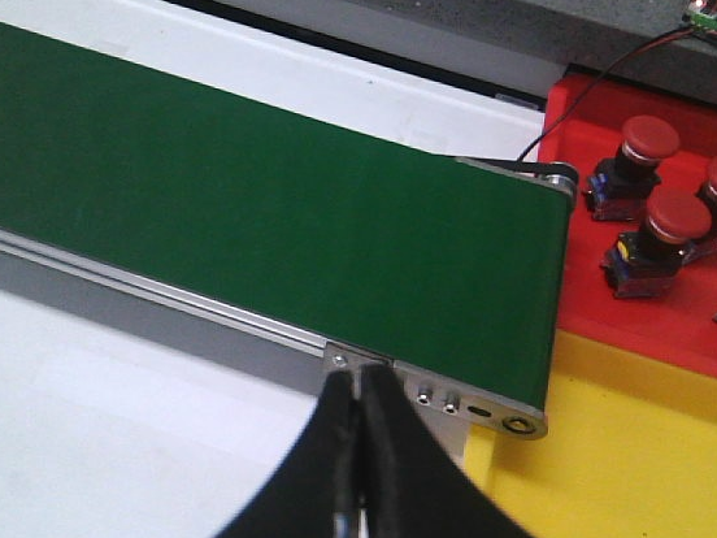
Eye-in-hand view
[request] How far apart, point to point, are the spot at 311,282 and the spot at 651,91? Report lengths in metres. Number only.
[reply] 0.345
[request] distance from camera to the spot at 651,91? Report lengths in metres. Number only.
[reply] 0.511
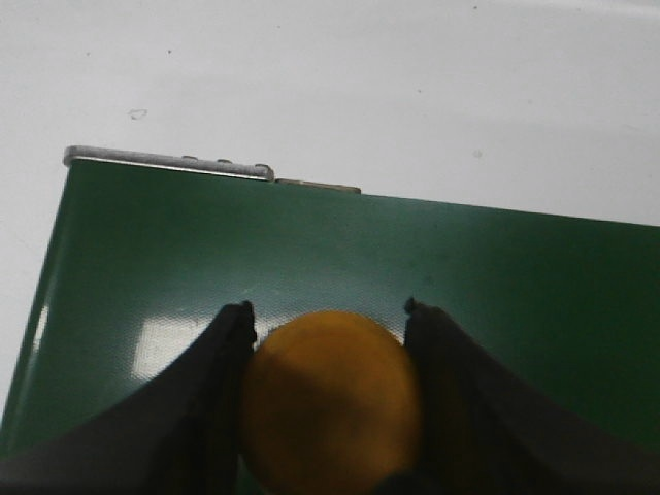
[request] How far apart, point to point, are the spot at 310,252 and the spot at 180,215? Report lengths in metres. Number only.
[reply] 0.049
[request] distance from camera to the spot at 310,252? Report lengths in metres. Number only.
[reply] 0.181
